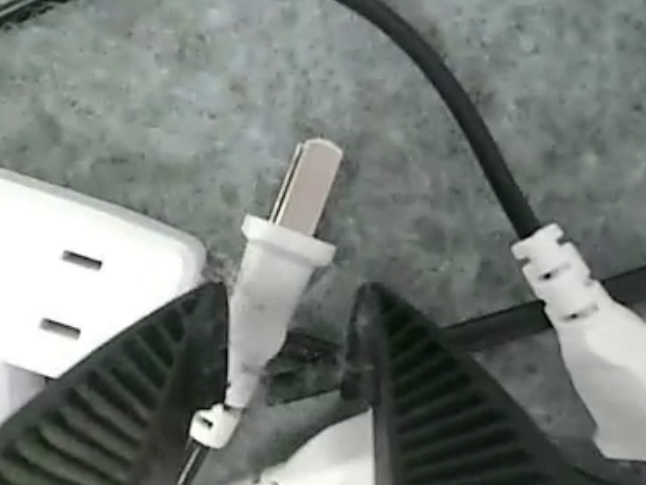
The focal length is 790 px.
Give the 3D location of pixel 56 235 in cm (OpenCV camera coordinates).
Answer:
(-4.5, -0.1, 13.2)

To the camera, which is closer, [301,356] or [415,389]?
[415,389]

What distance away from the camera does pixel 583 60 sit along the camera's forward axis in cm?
14.1

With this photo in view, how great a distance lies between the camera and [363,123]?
0.15 meters

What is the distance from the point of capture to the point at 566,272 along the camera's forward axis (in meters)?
0.13

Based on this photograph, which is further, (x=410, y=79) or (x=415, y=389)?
(x=410, y=79)

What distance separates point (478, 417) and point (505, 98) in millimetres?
65

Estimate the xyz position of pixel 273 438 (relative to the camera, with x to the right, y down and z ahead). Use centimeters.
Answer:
(-0.9, 3.6, 14.9)

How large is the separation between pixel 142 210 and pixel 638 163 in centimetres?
9.1

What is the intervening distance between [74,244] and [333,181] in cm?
4.7

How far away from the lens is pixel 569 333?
13.3 centimetres

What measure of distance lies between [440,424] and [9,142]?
0.337 feet

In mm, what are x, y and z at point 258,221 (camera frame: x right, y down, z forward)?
(-11, -4, 139)

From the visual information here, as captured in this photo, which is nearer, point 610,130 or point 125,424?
point 125,424

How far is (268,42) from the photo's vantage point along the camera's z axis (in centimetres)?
14.7

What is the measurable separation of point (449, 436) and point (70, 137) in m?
0.10

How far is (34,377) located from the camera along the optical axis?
141 mm

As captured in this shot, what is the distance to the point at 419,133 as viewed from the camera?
0.14m

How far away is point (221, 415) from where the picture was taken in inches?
5.71

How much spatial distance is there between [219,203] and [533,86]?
0.202 ft

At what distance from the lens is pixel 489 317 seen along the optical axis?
5.61 inches
